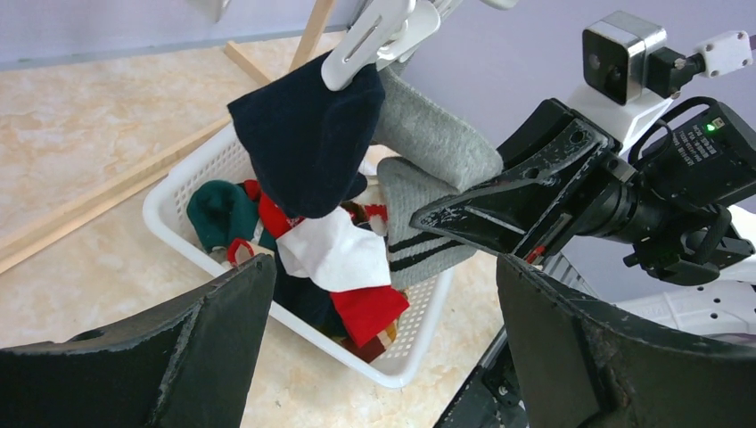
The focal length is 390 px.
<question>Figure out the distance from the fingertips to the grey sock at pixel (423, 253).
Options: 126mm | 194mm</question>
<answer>126mm</answer>
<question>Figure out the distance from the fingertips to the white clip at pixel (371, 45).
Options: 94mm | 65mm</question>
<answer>94mm</answer>
